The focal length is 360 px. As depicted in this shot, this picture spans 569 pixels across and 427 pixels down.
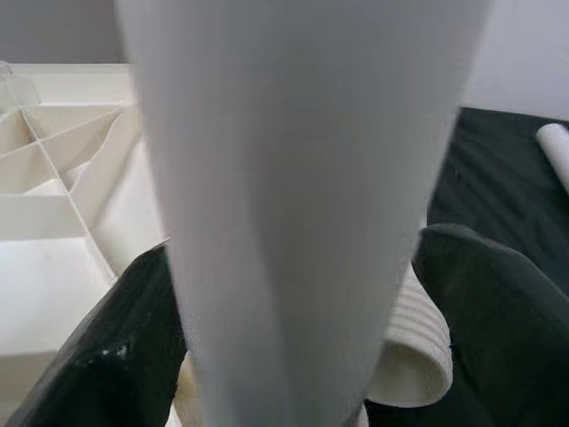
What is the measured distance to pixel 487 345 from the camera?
0.220 feet

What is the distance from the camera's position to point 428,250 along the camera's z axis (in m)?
0.08

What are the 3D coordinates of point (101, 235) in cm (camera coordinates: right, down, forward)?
(-13.4, 2.2, 26.4)

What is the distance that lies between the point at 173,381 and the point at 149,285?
0.064 feet

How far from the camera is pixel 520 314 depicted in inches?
2.44

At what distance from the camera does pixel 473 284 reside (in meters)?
0.07

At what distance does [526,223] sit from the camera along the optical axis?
328 mm

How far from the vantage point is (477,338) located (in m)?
0.07

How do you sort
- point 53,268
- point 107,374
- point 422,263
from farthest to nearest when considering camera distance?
point 53,268, point 422,263, point 107,374

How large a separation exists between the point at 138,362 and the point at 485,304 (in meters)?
0.06

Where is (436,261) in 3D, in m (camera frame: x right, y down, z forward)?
(0.034, 0.013, 0.082)

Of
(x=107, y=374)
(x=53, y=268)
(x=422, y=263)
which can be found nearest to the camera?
(x=107, y=374)

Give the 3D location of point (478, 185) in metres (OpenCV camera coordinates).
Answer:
(0.206, -0.021, 0.384)

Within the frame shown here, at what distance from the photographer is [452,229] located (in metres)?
0.08

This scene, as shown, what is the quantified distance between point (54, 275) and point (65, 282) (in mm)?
12

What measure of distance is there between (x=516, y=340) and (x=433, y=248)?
25 mm

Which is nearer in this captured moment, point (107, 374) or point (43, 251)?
point (107, 374)

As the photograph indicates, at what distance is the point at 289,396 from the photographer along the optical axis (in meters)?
0.06

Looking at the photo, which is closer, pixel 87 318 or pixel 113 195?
pixel 87 318

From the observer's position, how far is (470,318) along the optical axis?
71mm

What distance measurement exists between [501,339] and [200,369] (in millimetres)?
55
